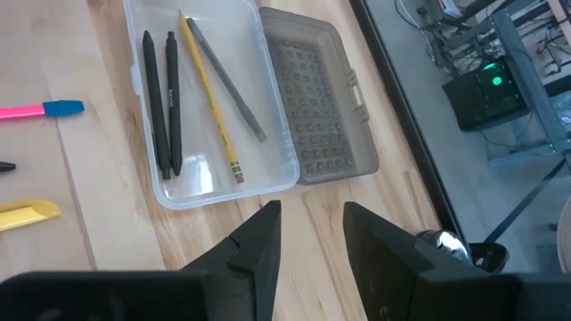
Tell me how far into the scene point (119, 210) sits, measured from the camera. Roughly 23 centimetres from the viewpoint.
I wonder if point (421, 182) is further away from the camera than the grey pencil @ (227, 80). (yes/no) Yes.
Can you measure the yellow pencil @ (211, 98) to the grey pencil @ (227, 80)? My estimate is 3 centimetres.
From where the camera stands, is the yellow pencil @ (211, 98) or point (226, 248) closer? point (226, 248)
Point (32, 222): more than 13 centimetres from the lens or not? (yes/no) Yes.
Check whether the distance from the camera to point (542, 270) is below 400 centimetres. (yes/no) Yes.
